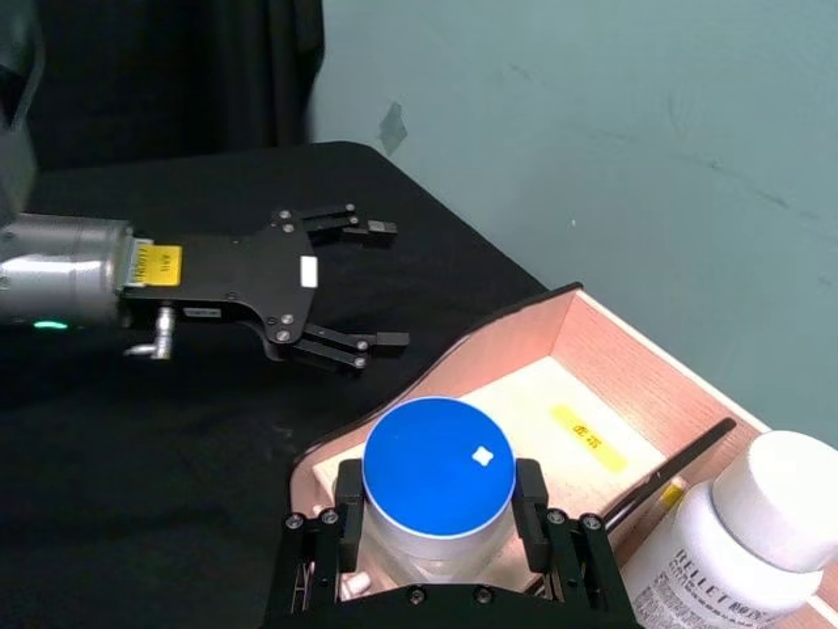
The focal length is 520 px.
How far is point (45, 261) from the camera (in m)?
0.244
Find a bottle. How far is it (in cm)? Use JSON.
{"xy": [740, 553], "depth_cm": 15.9}
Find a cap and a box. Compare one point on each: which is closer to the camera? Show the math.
Cap: at (775, 501), depth ≈ 14.7 cm
Box: at (589, 400), depth ≈ 31.4 cm
Compare the depths: 14.7 < 31.4
Closer to the camera: cap
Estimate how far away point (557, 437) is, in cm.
29.0
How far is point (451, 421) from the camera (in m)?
0.160
